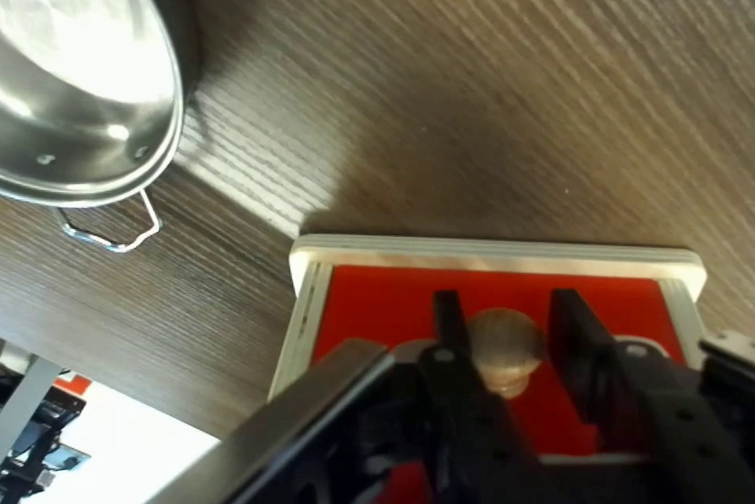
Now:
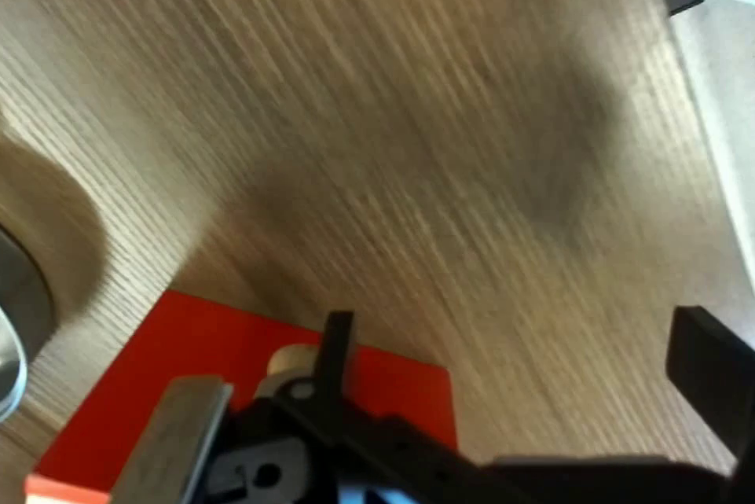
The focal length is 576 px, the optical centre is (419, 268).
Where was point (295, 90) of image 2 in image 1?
out of view
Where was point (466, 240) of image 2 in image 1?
out of view
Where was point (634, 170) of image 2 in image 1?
out of view
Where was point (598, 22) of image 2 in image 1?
out of view
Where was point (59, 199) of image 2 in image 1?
out of view
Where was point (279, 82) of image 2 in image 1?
out of view
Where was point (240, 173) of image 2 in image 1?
out of view
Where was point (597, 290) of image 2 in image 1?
out of view
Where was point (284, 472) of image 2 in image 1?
on the gripper
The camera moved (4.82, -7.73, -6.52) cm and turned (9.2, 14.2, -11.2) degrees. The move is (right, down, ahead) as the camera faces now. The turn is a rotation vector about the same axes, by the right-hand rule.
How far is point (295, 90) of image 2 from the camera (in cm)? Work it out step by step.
Same point in image 1: out of view, so can't triangulate
Depth ~ 17.0 cm
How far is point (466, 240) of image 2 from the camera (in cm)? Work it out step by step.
Same point in image 1: out of view, so can't triangulate
Depth ~ 19.6 cm
